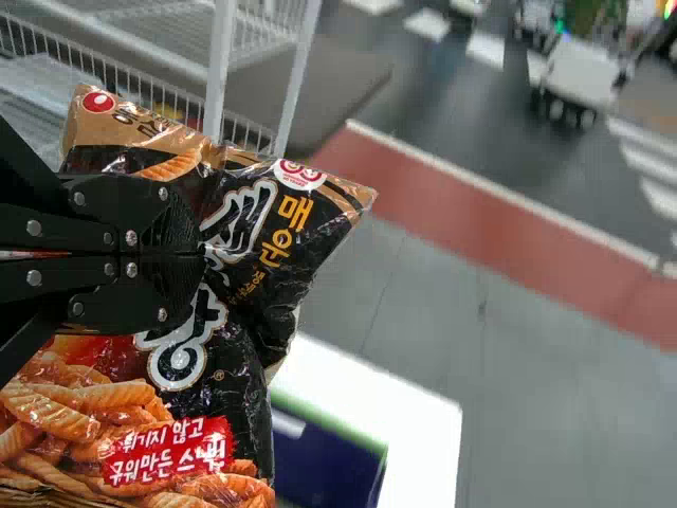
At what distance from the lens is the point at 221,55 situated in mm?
446

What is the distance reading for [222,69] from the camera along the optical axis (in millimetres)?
458

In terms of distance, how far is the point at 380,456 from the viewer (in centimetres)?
43.1
